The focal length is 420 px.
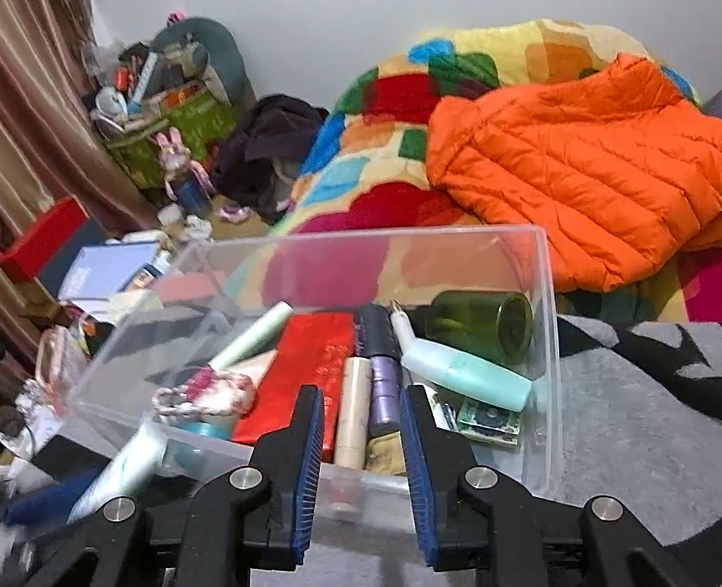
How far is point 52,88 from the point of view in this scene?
1347 mm

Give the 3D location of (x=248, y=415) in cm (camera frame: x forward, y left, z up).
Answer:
(22.2, 6.4, -6.9)

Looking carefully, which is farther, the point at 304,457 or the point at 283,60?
the point at 283,60

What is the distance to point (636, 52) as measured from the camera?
0.612m

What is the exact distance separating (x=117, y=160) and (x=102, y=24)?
0.855 metres

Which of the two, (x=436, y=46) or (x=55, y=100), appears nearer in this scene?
(x=436, y=46)

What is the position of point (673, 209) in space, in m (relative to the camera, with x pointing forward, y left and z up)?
(0.333, -0.321, 0.086)

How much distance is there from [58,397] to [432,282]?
2.343ft

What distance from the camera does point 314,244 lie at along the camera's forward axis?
275 mm

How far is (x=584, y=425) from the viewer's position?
19.6 cm

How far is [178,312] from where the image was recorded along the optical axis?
0.292 metres

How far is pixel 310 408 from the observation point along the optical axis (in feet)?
0.363

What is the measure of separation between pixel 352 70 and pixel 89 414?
1.758 metres

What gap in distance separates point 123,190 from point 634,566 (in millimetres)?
2108

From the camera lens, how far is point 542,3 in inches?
46.20

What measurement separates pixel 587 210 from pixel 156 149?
1752 mm

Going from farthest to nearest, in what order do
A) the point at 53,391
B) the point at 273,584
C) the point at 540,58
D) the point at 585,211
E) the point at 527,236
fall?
the point at 540,58 → the point at 53,391 → the point at 585,211 → the point at 527,236 → the point at 273,584

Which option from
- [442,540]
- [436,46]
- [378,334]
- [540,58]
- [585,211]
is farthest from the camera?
[436,46]

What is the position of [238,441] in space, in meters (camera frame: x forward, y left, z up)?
(0.208, 0.066, -0.080)

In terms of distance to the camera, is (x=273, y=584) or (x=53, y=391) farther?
(x=53, y=391)

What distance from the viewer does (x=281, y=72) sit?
1.680 m

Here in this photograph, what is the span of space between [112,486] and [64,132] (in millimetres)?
1912

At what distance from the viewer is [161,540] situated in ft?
0.211
